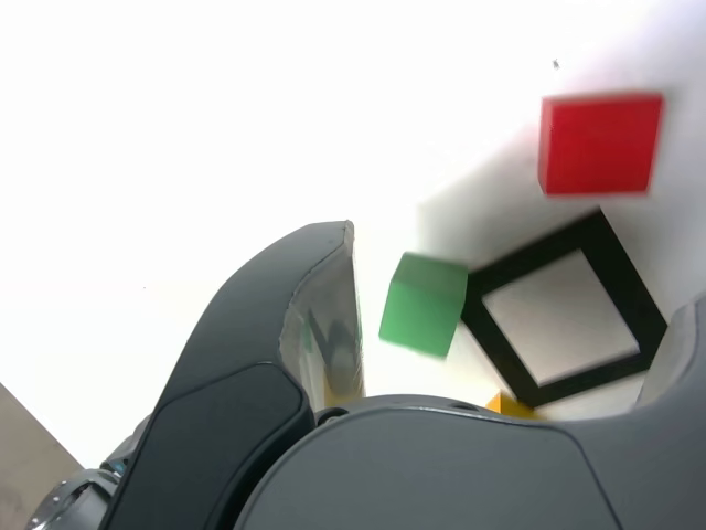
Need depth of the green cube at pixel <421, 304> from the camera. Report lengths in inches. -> about 9.0 inches
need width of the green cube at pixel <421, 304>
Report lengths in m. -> about 0.039 meters
